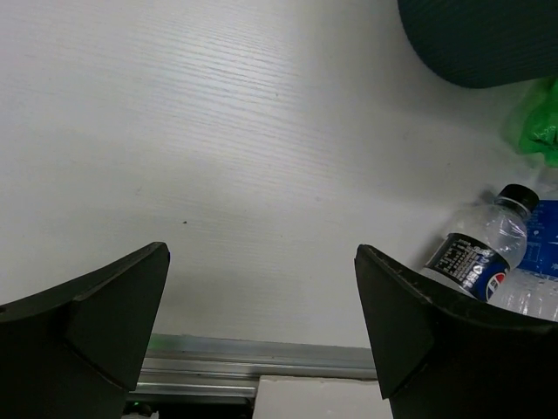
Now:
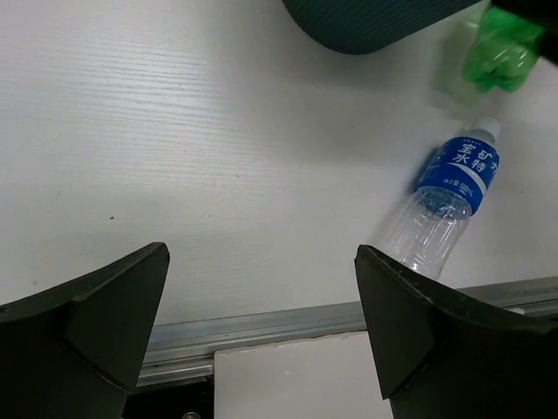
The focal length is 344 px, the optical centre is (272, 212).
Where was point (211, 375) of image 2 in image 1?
[252, 398]
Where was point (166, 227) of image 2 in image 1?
[236, 240]
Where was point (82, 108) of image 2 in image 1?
[176, 106]
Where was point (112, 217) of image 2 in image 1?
[185, 222]
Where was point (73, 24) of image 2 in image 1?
[183, 20]
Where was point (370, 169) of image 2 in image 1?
[458, 213]
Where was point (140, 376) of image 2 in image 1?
[183, 385]
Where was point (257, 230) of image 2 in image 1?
[327, 258]
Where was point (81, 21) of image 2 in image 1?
[191, 17]
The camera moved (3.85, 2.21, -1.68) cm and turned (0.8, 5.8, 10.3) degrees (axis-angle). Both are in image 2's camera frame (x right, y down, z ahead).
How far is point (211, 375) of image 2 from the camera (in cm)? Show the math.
Match in image 1: (252, 398)
Lens distortion: small
With the camera's turn undone = (252, 398) rotated by (-0.8, -5.8, -10.3) degrees = (251, 409)
Shift in x = 251 - 211 = 40 px
Pixels from centre = 251 - 272 = -21 px
Depth = (focal length * move right - pixels from centre * move ahead) / shift = (344 * 3.85 - (-21) * (-1.68)) / 40 = (1324.4 - 35.28) / 40 = 1289.12 / 40 = 32.2 cm
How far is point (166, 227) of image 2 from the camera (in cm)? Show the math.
Match in image 1: (236, 240)
Lens distortion: small
With the camera's turn undone = (236, 240) rotated by (-0.8, -5.8, -10.3) degrees = (207, 255)
Shift in x = 207 - 166 = 41 px
Pixels from centre = 207 - 272 = -65 px
Depth = (focal length * move right - pixels from centre * move ahead) / shift = (344 * 3.85 - (-65) * (-1.68)) / 41 = (1324.4 - 109.2) / 41 = 1215.2 / 41 = 29.6 cm
